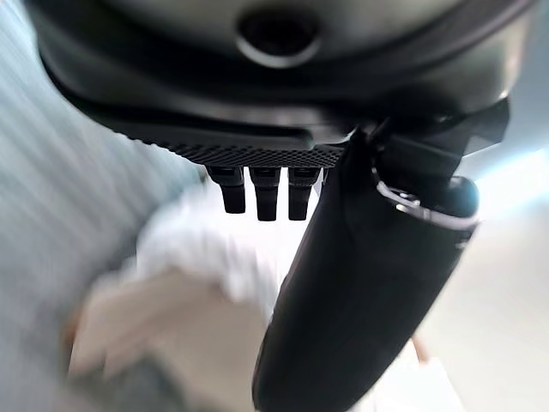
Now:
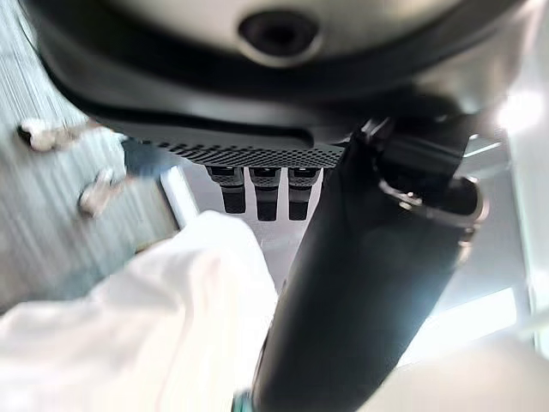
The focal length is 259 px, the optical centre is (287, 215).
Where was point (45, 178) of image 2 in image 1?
hidden
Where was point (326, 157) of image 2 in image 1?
on the gripper
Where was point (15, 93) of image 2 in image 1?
hidden
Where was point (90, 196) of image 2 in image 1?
hidden
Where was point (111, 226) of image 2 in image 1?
hidden
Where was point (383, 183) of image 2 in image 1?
on the gripper
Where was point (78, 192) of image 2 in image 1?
hidden
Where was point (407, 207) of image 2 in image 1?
on the gripper
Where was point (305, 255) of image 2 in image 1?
on the gripper
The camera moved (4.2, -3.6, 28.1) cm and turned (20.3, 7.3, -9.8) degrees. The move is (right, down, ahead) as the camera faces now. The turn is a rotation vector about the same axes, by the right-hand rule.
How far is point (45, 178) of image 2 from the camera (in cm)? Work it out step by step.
Same point in image 1: hidden, so can't triangulate
Estimated depth ~ 86.5 cm
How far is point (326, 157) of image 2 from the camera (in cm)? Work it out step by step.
Same point in image 1: it moves with the camera, so can't triangulate
Estimated depth ~ 10.7 cm
